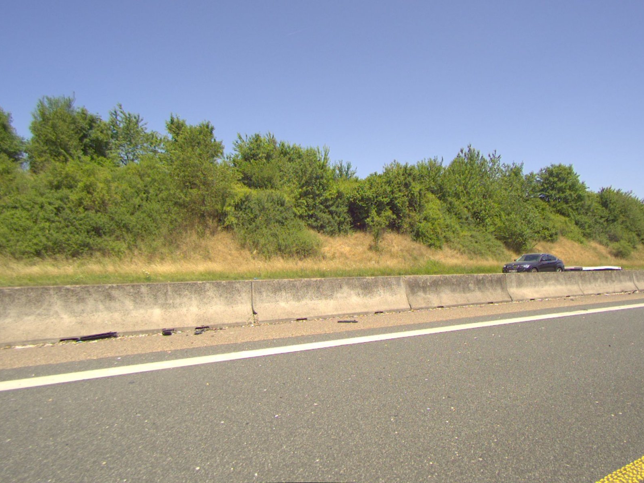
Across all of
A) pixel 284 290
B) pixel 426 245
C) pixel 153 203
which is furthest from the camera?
pixel 426 245

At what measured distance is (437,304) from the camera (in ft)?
32.8

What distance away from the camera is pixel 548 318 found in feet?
27.7

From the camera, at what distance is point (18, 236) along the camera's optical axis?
22890 mm

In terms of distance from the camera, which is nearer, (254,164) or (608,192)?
(254,164)

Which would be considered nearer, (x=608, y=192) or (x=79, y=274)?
(x=79, y=274)

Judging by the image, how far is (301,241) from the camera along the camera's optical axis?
32675 mm

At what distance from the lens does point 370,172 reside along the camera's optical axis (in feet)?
139

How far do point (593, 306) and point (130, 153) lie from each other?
35.2 m

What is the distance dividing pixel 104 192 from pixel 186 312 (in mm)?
23725

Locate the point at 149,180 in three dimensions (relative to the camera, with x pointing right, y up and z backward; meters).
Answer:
(-13.17, 4.41, -29.77)

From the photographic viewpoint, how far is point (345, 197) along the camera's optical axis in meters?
39.2

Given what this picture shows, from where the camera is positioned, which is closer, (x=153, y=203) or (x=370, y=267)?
(x=153, y=203)

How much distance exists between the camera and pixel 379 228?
135 feet

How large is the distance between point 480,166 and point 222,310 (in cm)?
5526

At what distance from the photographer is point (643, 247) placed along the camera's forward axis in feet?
243

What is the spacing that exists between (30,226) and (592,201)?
271 ft

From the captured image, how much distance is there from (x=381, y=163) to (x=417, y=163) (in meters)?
8.34

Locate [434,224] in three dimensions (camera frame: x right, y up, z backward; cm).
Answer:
(1244, 178, -4431)

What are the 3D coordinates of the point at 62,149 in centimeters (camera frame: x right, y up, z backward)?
(-1929, 660, -2892)

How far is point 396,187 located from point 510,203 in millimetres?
18909

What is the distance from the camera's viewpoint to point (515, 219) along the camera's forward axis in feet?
169

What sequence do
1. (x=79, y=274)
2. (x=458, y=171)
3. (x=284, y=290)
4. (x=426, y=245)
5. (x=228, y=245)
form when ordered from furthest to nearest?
(x=458, y=171)
(x=426, y=245)
(x=228, y=245)
(x=79, y=274)
(x=284, y=290)
